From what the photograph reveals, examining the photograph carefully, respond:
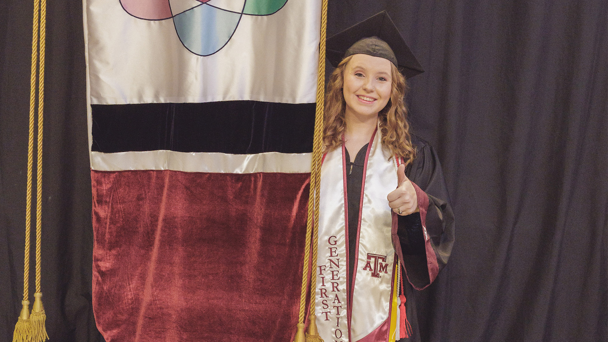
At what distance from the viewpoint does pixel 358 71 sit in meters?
1.66

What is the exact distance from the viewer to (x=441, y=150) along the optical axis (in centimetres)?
208

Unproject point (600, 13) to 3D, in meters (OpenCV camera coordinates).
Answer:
(1.20, -0.64, 1.90)

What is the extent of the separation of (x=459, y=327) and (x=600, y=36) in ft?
4.44

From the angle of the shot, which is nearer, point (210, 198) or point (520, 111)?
point (210, 198)

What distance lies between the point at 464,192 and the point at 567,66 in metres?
0.67

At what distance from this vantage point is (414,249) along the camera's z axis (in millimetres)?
1534

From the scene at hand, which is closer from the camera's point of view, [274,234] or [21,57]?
[274,234]

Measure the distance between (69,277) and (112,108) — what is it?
1.14 metres

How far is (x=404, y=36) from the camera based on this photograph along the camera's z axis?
2.09m

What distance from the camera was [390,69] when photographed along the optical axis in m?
1.66

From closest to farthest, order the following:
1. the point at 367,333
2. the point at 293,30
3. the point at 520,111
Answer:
1. the point at 293,30
2. the point at 367,333
3. the point at 520,111

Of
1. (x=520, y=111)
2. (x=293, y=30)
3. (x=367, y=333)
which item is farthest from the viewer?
(x=520, y=111)

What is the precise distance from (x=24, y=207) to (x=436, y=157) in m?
1.88

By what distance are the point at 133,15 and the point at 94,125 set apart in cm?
36

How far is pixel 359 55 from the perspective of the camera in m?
1.65

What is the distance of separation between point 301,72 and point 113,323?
98 centimetres

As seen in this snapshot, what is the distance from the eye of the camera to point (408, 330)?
5.42 ft

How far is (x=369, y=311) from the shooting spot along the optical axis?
1596mm

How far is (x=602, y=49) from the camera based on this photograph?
190 cm

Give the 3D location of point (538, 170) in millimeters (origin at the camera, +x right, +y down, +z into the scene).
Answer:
(1001, -1, 1990)

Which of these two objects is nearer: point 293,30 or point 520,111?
point 293,30

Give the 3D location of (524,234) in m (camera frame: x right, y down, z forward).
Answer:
(0.94, 0.27, 2.00)
